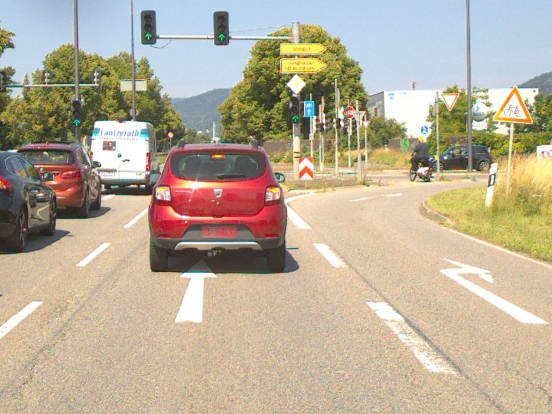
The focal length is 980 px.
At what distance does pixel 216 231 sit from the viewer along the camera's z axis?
11846 mm

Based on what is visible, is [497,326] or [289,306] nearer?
[497,326]

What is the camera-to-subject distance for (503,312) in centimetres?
925

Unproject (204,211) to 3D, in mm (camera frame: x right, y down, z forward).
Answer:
(-869, 57, 11749)

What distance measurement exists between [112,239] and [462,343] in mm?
9451

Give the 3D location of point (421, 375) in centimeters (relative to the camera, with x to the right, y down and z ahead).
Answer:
(98, 108, 673)

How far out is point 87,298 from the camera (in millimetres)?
9945

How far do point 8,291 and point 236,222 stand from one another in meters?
2.81

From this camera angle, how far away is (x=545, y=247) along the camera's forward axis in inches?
576

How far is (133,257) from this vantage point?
44.9 feet

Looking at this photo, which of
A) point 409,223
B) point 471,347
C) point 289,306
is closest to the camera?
point 471,347

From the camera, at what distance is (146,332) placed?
8155mm

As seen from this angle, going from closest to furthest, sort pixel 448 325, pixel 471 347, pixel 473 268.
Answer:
pixel 471 347, pixel 448 325, pixel 473 268

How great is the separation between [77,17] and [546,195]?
26604 millimetres

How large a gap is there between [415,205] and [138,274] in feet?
49.8

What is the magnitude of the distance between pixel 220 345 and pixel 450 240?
946cm

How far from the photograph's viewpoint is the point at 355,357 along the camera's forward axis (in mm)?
7312

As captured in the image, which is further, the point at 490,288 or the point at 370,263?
the point at 370,263

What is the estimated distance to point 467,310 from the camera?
31.0 ft

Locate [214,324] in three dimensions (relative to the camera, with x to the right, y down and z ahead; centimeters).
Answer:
(-54, 97, 851)

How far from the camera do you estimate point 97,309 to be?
30.9 feet

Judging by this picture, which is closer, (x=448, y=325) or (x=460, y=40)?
(x=448, y=325)

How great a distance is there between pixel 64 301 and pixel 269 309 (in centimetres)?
212
